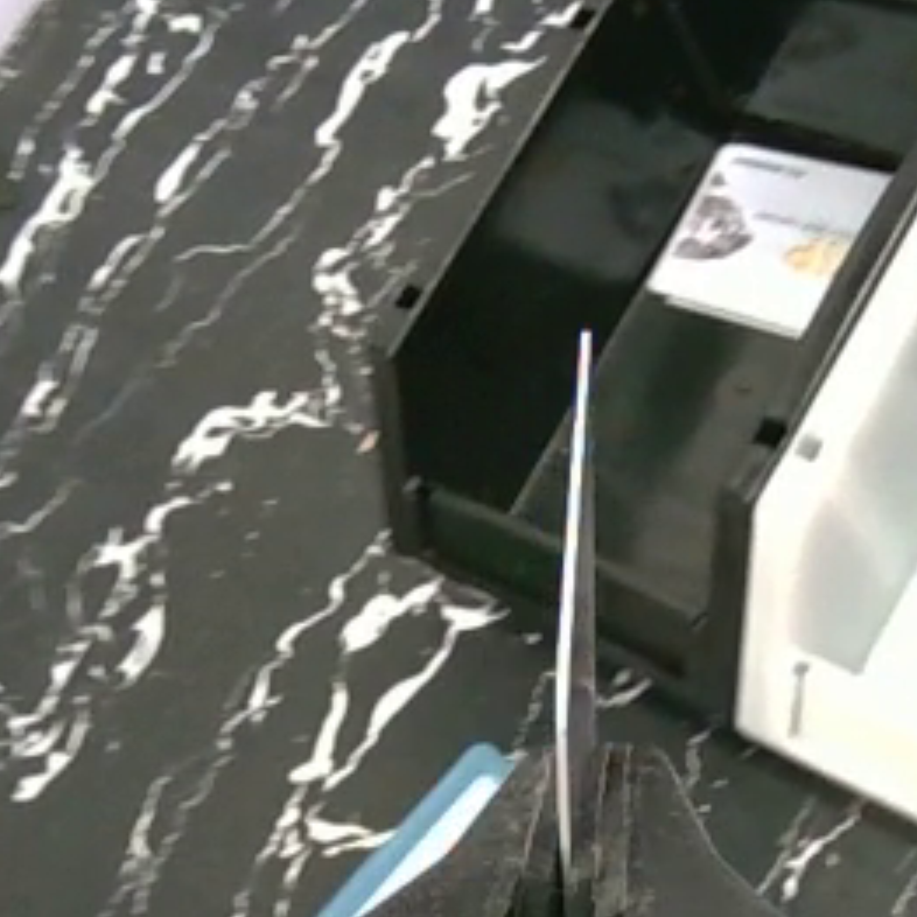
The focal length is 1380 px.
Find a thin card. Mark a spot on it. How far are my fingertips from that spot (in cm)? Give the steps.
Where the fingertips would meet: at (582, 770), depth ≈ 14.9 cm
Thin card: at (768, 232), depth ≈ 40.9 cm
Forward = object depth − fingertip depth = 40.9 − 14.9 = 26.0 cm
Right of the fingertips ≈ 4.1 cm
Down from the fingertips ≈ -13.0 cm
Total distance = √(forward² + right² + down²) = √(26.0² + 4.1² + (-13.0)²) = 29.4 cm
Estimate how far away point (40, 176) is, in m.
0.56
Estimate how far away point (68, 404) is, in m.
0.51
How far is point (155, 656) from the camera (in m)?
0.45
